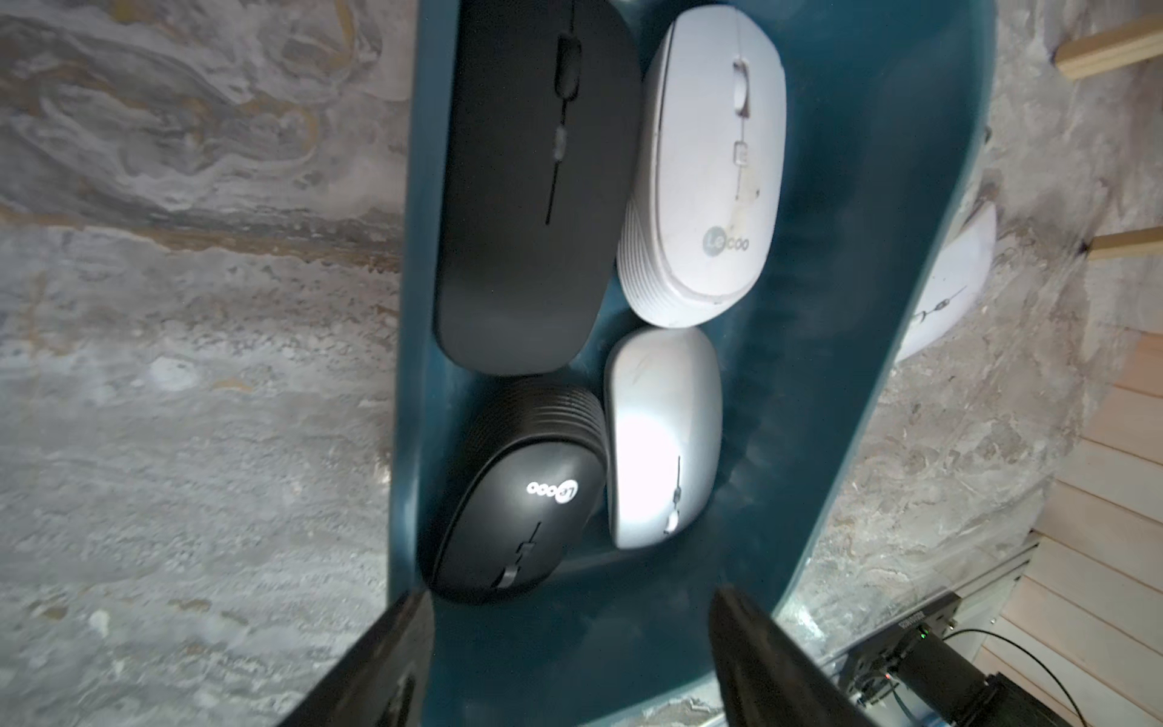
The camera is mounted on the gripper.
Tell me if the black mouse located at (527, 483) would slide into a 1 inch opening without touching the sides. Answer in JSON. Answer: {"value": false}
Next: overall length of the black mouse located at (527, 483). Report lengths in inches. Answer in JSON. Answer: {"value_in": 3.5}
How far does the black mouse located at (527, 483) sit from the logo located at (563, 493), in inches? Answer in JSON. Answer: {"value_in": 0.6}
